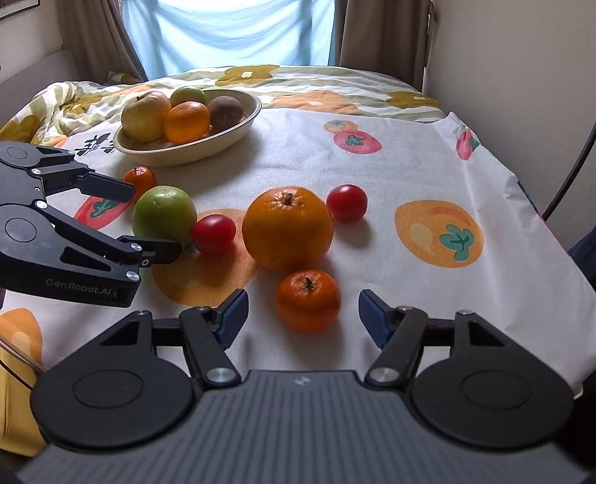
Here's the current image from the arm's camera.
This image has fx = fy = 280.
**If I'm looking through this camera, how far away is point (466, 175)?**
11.2 in.

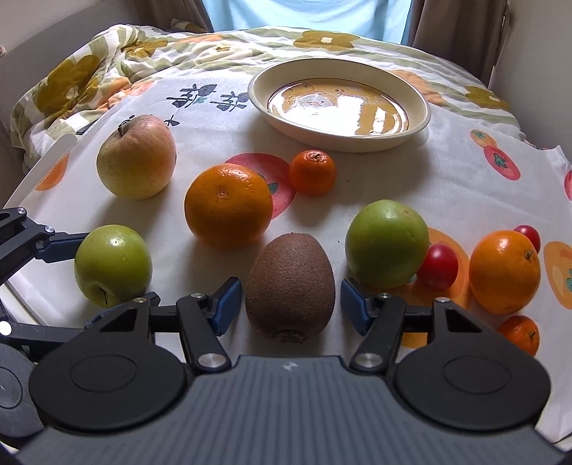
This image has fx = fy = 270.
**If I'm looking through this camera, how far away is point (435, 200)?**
8.4 in.

